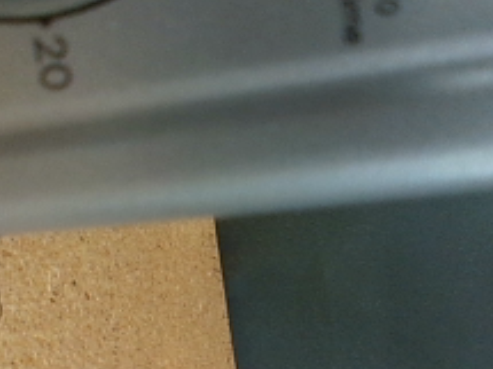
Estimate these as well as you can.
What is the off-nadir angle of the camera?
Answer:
Approximately 74 degrees
